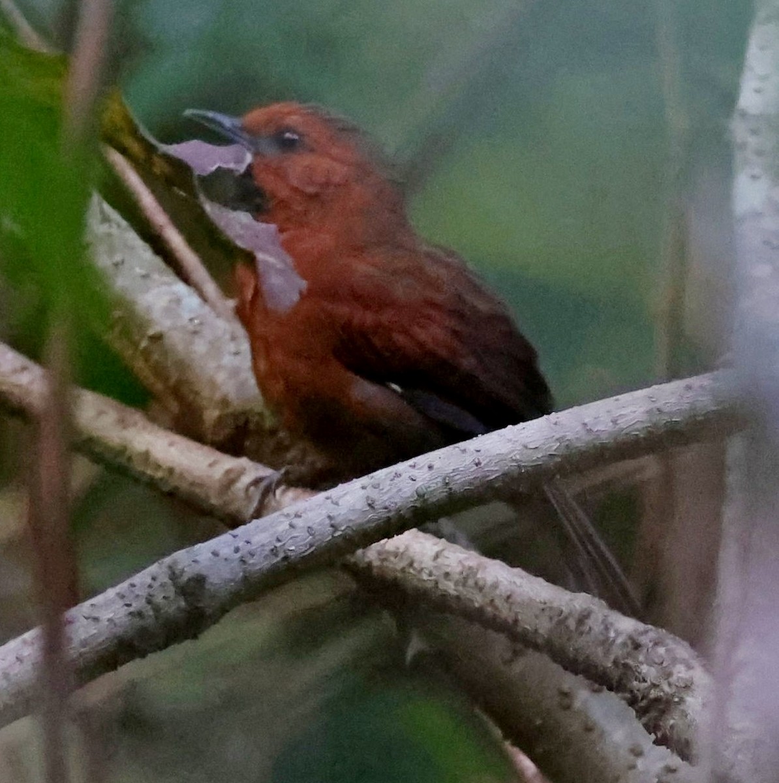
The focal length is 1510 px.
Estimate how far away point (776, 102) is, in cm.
26.7
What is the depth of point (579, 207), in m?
0.28
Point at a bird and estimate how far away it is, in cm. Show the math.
Position in the image: (376, 317)
Edge pixels: (200, 109), (627, 611)
Apparent size = sqrt((627 - 200)**2 + (611 - 109)**2) = 659 px
Real size ~ 12.5 cm
Distance = focal length * real size / apparent size = 1510 * 12.5 / 659 = 28.6 cm
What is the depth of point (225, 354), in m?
0.34
